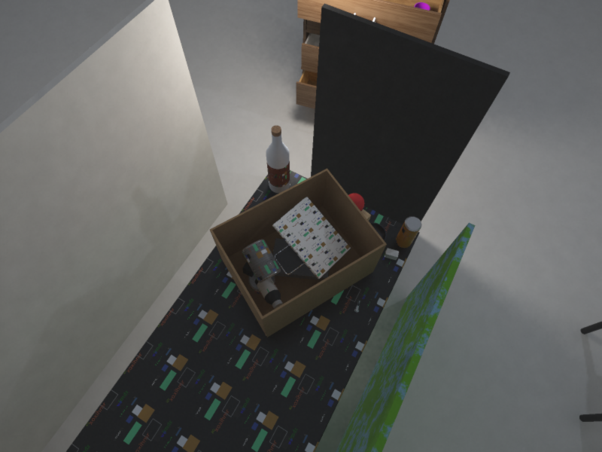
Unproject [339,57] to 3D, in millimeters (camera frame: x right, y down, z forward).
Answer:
(134, -581, 1394)

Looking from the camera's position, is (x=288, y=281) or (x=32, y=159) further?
(x=288, y=281)

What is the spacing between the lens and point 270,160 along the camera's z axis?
4.236 feet

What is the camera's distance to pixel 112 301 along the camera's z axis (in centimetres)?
156.7

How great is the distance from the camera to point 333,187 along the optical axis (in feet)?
4.12

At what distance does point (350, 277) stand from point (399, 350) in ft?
1.08

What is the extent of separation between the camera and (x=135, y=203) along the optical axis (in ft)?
4.64

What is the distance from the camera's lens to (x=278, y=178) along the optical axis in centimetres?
137.3

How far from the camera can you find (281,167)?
1318 mm

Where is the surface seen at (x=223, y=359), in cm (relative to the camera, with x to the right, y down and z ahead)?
(-23.0, 39.4, 119.1)

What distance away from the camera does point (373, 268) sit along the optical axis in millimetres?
1286

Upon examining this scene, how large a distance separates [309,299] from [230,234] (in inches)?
12.19

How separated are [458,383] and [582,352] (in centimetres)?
59.8

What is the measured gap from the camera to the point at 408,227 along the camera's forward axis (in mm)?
1250

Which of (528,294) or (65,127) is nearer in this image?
(65,127)

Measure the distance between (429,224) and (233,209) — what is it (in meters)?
1.02

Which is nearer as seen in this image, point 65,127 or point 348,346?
point 65,127

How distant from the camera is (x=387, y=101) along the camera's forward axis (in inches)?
56.76

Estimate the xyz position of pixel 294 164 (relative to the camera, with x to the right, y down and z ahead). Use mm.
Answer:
(-36, -342, 2251)

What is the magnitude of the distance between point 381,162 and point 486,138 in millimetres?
996

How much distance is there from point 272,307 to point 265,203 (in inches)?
12.95

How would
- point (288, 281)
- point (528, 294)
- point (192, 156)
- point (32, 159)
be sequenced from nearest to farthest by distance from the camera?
point (32, 159), point (288, 281), point (192, 156), point (528, 294)

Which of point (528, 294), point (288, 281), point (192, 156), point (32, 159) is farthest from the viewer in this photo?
point (528, 294)
